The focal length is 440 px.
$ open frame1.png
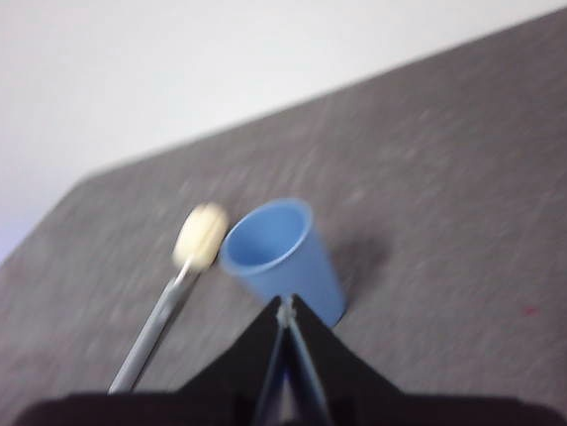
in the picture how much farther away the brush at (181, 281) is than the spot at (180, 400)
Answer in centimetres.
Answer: 47.7 centimetres.
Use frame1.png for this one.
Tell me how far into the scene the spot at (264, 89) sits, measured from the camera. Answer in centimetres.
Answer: 82.8 centimetres.
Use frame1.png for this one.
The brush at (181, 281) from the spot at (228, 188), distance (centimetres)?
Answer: 20.3 centimetres.
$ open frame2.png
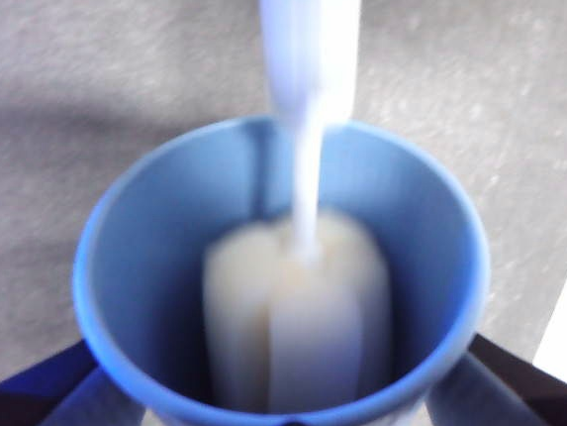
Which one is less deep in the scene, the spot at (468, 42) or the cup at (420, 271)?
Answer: The cup at (420, 271).
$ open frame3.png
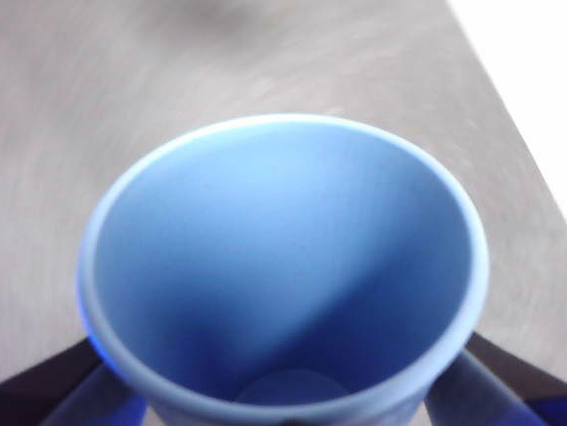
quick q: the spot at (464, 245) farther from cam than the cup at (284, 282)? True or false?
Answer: False.
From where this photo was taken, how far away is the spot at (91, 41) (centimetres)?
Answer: 28.1 centimetres.
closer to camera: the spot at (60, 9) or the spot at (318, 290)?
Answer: The spot at (318, 290).
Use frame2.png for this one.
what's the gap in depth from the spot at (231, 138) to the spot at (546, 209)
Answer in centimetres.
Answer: 39.6 centimetres.
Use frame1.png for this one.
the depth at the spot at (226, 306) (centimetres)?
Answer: 48.7 centimetres.
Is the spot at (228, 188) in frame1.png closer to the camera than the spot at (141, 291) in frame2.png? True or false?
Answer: False.
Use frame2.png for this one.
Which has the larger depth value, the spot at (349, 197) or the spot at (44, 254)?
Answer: The spot at (44, 254).
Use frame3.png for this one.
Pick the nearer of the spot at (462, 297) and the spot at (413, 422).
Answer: The spot at (462, 297).
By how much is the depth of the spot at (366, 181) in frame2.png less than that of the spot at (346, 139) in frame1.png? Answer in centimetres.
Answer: 51.9 centimetres.
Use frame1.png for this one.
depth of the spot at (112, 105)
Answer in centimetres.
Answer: 93.6 centimetres.
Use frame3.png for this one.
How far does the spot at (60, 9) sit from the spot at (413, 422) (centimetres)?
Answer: 39.3 centimetres.
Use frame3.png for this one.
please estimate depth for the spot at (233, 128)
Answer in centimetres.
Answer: 10.6 centimetres.
